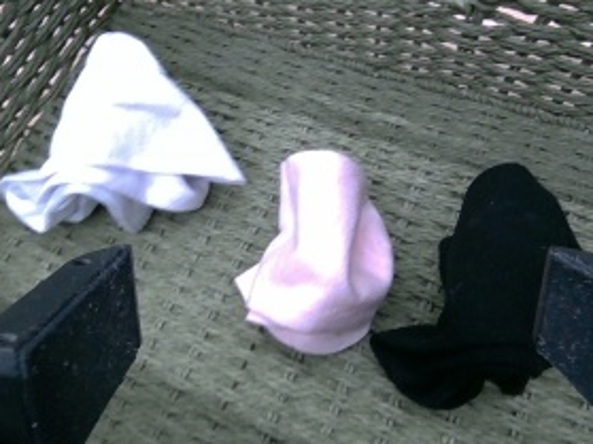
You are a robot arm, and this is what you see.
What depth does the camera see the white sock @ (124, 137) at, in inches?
8.7 inches

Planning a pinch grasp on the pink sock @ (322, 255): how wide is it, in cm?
5.8 centimeters

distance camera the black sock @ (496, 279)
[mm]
173 millimeters

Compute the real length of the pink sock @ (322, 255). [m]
0.088 meters

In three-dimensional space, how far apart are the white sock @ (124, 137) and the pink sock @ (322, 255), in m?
0.112 meters

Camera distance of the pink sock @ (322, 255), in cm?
19.0 centimeters

